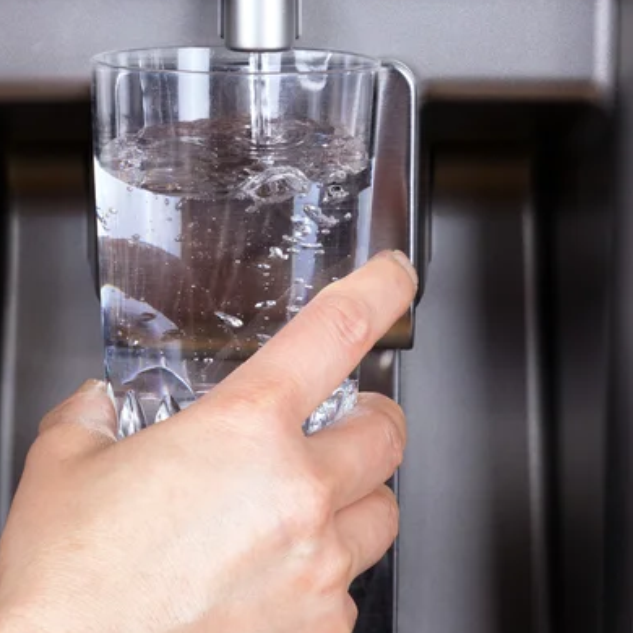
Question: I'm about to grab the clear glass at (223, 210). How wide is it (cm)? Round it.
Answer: 7 cm wide.

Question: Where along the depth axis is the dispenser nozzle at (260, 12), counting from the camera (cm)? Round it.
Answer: Estimated at 55 cm.

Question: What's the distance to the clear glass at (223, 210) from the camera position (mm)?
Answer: Somewhere near 542 mm.

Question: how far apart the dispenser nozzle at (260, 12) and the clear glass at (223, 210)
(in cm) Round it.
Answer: I get 5 cm.

